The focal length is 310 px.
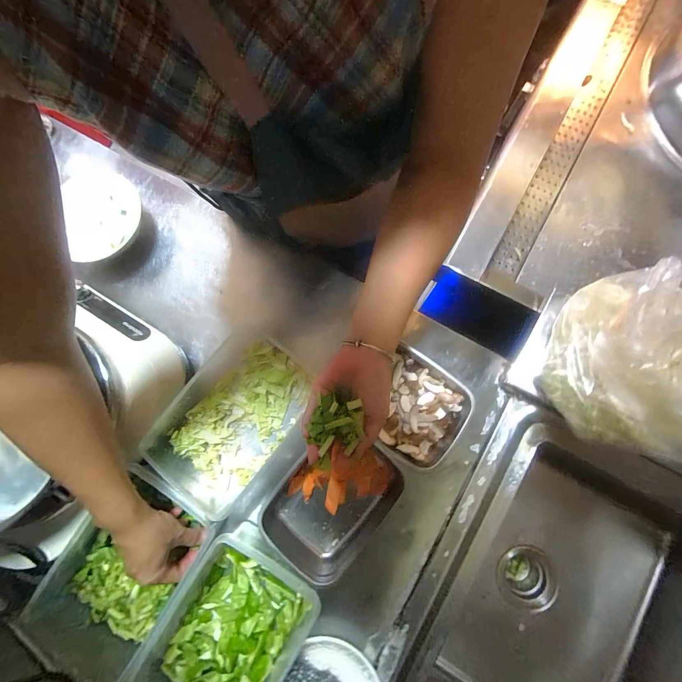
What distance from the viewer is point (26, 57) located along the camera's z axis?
0.154m

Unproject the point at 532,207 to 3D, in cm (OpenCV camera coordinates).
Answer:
(33.4, -23.4, 54.8)

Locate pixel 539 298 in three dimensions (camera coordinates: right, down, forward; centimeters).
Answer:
(31.4, -6.7, 49.6)

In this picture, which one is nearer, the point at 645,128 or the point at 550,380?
the point at 550,380

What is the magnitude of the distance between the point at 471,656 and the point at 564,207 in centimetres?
83.3

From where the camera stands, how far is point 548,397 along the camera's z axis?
418mm

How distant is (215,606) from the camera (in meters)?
0.422

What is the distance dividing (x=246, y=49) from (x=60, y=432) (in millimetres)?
331

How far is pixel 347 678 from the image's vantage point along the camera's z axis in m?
0.396

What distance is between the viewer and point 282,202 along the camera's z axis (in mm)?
290

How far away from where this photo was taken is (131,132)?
20.0 centimetres

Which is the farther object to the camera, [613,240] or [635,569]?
[635,569]

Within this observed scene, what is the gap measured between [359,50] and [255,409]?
41.6cm

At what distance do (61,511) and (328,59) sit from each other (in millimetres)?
553

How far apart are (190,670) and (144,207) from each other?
68.4 cm

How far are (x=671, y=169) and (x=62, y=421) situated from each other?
949 millimetres

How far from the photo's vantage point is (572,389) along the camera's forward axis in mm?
391

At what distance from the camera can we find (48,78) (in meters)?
0.167

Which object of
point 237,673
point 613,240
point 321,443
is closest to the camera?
point 321,443

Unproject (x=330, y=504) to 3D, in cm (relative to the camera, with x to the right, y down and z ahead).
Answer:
(-1.5, 22.8, 43.8)

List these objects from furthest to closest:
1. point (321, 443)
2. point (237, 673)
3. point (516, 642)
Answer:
point (516, 642) → point (237, 673) → point (321, 443)

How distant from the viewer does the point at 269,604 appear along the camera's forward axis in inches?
16.23

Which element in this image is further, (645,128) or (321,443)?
(645,128)
